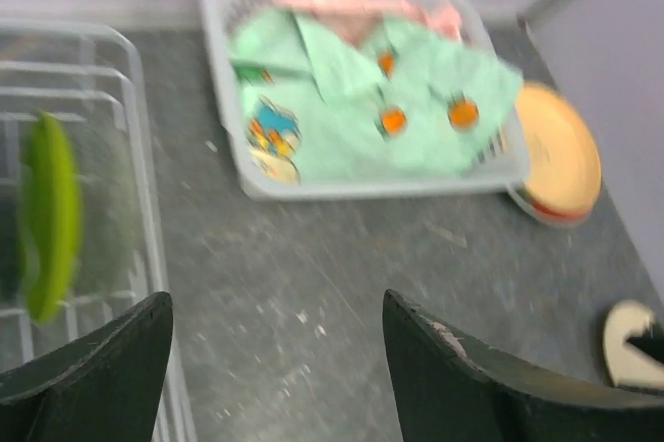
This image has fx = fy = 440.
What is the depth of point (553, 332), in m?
0.575
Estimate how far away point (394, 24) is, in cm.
51.5
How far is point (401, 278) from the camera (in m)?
0.510
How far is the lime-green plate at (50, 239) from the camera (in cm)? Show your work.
Real span: about 13.7 cm
Opposite edges: (49, 114), (49, 321)
Span in pixels = 321 - 114 = 207 px
Depth = focal length * real span / span in pixels = 440 * 13.7 / 207 = 29.1 cm
